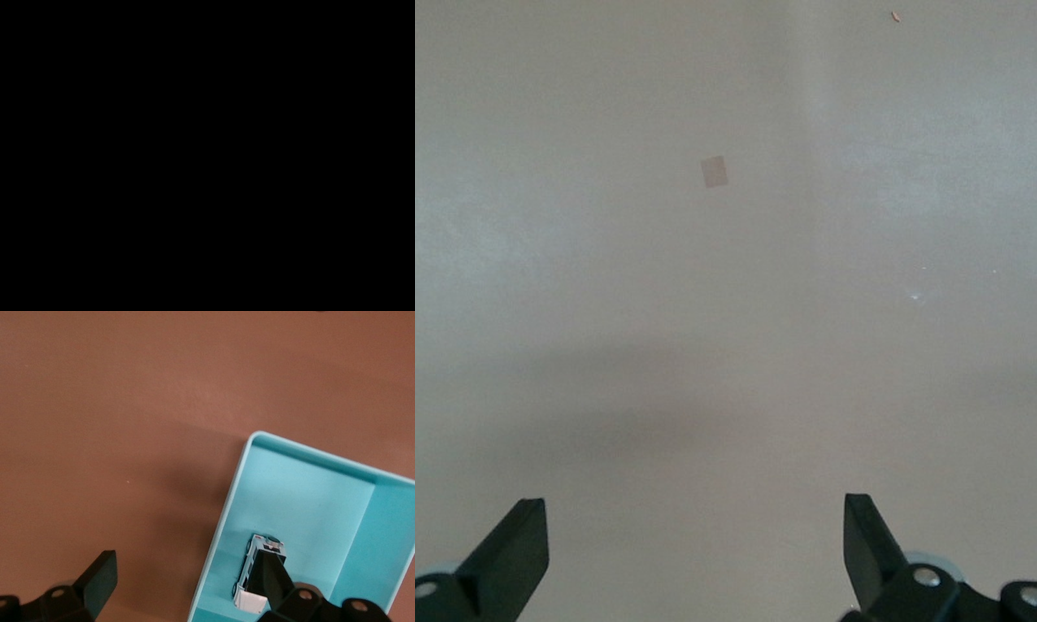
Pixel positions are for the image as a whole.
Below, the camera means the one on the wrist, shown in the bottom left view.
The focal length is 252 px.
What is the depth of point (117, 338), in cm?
38.2
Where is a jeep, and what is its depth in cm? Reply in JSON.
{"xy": [250, 568], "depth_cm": 37.8}
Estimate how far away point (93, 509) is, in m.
0.413
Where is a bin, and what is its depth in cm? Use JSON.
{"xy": [311, 499], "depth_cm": 40.4}
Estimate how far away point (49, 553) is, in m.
0.423
